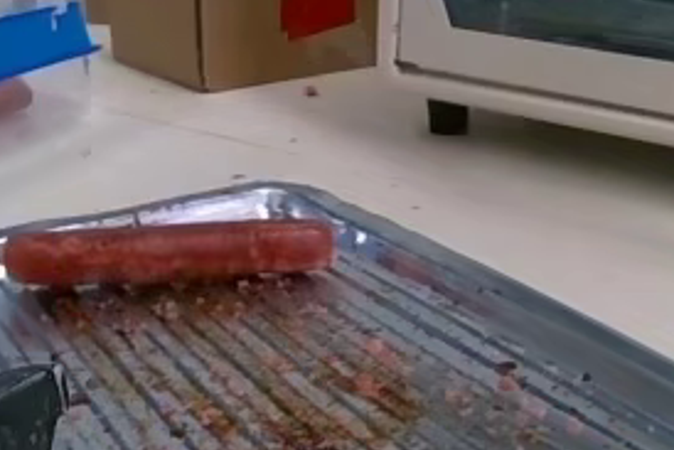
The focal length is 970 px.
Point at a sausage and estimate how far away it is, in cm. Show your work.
Pixel: (156, 254)
Edge pixels: (6, 262), (333, 246)
Size in pixels = sqrt((333 - 6)^2 + (262 - 246)^2) = 327 px
True size: about 9.2 cm
Distance = focal length * true size / size in pixels = 970 * 9.2 / 327 = 27.3 cm
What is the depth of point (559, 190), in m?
0.364
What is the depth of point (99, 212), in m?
0.344
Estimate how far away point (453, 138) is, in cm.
43.3
